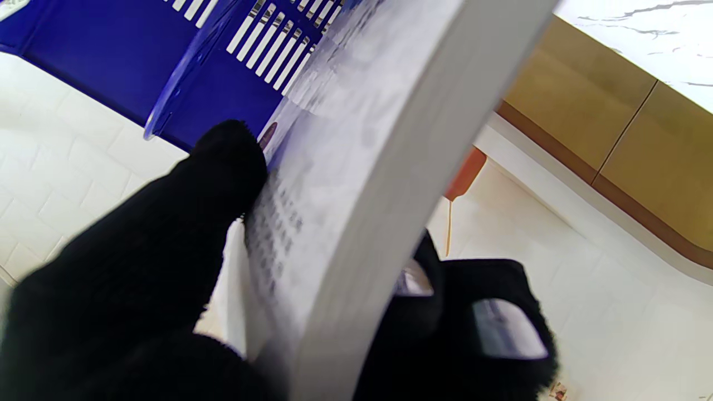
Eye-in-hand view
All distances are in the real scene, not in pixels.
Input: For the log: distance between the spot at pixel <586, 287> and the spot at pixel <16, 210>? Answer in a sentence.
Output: The distance separating the spot at pixel <586, 287> and the spot at pixel <16, 210> is roughly 947 mm.
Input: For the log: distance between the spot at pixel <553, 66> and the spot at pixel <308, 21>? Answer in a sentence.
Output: The distance separating the spot at pixel <553, 66> and the spot at pixel <308, 21> is roughly 458 mm.
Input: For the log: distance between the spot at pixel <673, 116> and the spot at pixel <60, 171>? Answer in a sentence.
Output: The distance separating the spot at pixel <673, 116> and the spot at pixel <60, 171> is roughly 1002 mm.
